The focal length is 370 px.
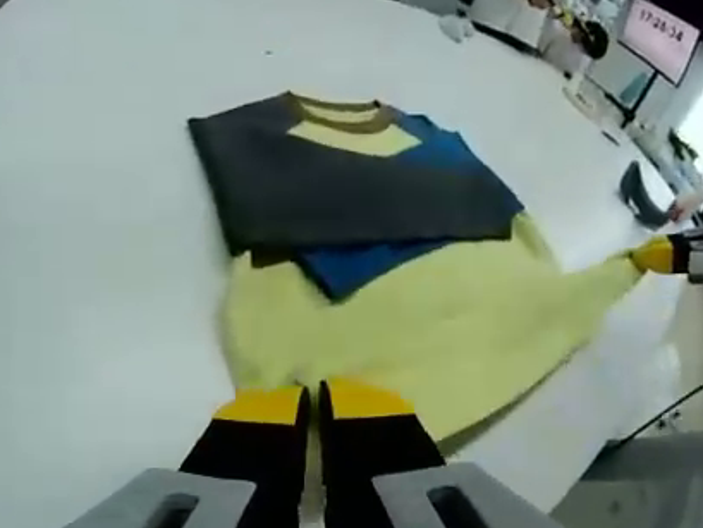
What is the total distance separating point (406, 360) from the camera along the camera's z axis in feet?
0.740

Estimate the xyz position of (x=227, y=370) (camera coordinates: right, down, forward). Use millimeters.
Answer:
(-68, 62, 193)

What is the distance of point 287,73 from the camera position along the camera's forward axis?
0.407 metres

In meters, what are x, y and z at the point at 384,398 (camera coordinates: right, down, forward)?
(0.010, 0.037, 0.096)

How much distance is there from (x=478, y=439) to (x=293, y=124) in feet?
1.045

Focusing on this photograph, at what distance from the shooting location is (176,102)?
0.993ft

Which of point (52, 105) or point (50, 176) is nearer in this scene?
point (50, 176)

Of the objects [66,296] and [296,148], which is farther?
[296,148]

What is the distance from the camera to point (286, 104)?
35.4 centimetres

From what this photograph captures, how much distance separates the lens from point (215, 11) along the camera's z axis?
0.474 meters

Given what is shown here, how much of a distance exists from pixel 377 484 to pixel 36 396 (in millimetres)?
189

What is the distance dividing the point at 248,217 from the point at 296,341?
0.089 metres

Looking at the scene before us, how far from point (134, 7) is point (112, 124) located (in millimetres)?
353

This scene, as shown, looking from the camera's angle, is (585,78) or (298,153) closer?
(298,153)

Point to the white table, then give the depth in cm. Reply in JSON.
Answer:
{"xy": [33, 186], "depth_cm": 19.3}

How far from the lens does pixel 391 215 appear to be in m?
0.303

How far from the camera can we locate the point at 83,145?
23.2cm

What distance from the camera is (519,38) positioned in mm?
1310
